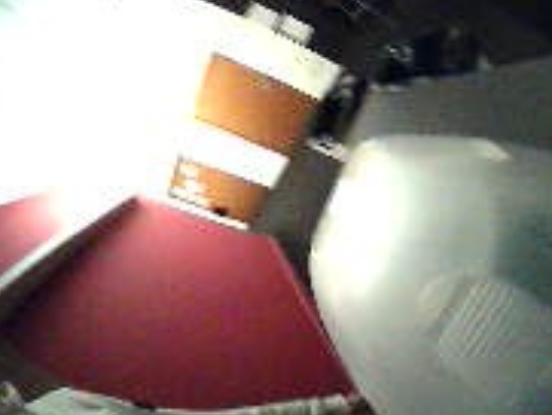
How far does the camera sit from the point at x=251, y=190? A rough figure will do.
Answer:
Relative to the camera, the point at x=251, y=190 sits at a depth of 15 ft.
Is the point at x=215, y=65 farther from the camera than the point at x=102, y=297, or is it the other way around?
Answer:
Of the point at x=215, y=65 and the point at x=102, y=297, the one with the larger depth is the point at x=215, y=65.
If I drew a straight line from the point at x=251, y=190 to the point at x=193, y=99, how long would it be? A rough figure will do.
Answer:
The point at x=251, y=190 and the point at x=193, y=99 are 7 ft apart.
